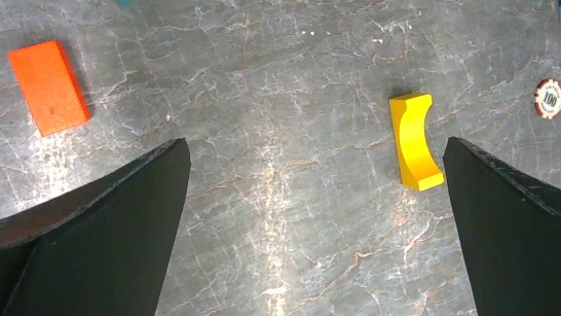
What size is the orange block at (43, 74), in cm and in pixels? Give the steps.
Physical size ≈ 4.9 cm
Opposite edges: (32, 46), (66, 127)
Apparent size = √((66 − 32)² + (127 − 46)²) = 88 px
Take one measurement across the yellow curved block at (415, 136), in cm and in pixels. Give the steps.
Physical size ≈ 7.8 cm
Opposite edges: (409, 95), (423, 189)
Apparent size = √((423 − 409)² + (189 − 95)²) = 95 px
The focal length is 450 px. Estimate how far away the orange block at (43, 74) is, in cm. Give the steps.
Depth = focal length × physical size ÷ apparent size = 450 × 4.9 ÷ 88 = 25.1 cm
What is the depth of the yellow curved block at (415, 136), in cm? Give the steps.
Depth = focal length × physical size ÷ apparent size = 450 × 7.8 ÷ 95 = 36.9 cm
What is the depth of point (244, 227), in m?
0.326
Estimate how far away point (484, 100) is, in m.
0.415
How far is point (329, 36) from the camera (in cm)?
34.8
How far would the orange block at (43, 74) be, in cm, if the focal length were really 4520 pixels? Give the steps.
Depth = focal length × physical size ÷ apparent size = 4520 × 4.9 ÷ 88 = 251.7 cm
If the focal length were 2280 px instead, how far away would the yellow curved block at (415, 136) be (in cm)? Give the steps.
Depth = focal length × physical size ÷ apparent size = 2280 × 7.8 ÷ 95 = 187.2 cm
